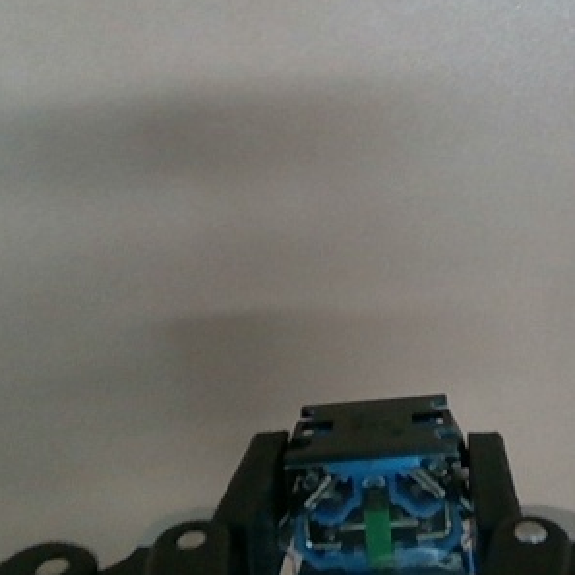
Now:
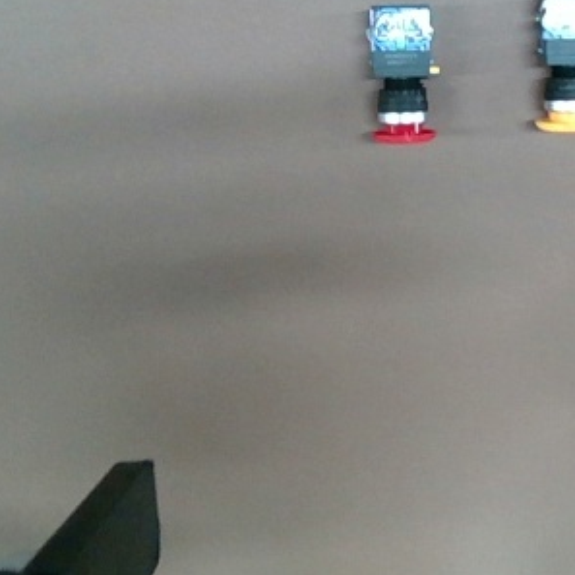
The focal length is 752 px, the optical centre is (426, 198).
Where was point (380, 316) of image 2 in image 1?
out of view
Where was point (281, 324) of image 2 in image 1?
out of view
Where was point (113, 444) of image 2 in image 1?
out of view
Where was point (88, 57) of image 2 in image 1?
[13, 357]
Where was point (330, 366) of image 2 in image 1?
out of view
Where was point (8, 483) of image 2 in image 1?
out of view
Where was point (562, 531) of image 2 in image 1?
out of view
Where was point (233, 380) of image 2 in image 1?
out of view
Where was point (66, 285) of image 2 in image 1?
out of view
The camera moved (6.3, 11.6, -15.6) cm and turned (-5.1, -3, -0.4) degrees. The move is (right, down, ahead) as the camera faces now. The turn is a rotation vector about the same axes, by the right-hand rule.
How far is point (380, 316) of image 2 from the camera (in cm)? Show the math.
In image 1: out of view, so can't triangulate
Depth by eye ≈ 48.5 cm
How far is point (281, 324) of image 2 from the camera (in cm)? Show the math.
In image 1: out of view, so can't triangulate
Depth by eye ≈ 48.5 cm
